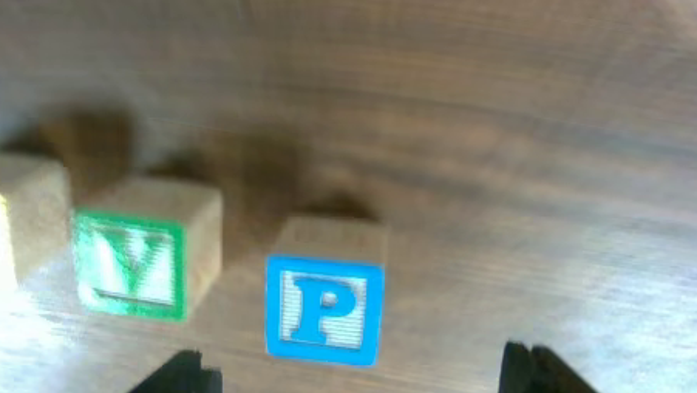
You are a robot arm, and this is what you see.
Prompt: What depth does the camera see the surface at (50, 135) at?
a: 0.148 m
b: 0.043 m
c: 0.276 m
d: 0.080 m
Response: a

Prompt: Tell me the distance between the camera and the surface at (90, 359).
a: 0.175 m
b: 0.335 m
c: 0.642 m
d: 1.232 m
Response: a

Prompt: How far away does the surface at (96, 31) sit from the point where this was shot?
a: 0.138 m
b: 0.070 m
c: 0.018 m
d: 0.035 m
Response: a

